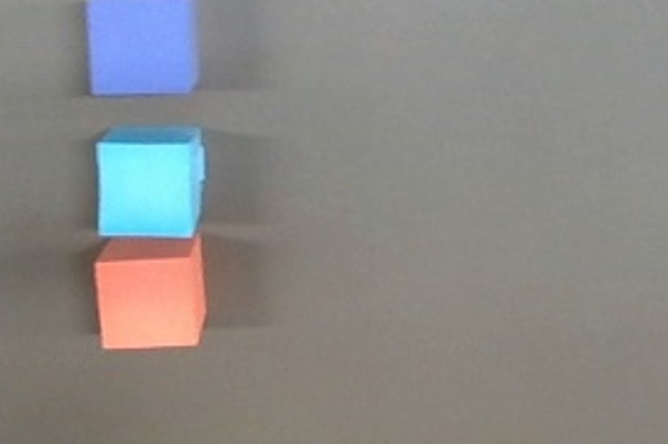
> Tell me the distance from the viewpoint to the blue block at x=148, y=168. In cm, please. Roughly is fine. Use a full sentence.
The blue block at x=148, y=168 appears at a camera distance of 60cm.
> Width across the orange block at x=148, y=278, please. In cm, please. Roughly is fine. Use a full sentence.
Measured across, the orange block at x=148, y=278 comes to 7cm.
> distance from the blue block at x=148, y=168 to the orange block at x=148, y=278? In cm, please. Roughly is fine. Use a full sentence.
The distance from the blue block at x=148, y=168 to the orange block at x=148, y=278 is 7cm.
